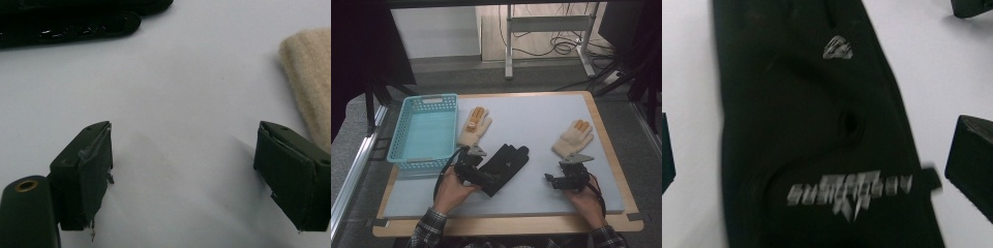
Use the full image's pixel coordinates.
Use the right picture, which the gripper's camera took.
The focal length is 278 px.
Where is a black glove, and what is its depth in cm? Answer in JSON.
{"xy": [822, 169], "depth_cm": 13.9}
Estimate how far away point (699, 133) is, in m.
0.158
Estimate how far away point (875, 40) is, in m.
0.193
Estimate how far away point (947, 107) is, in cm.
18.2
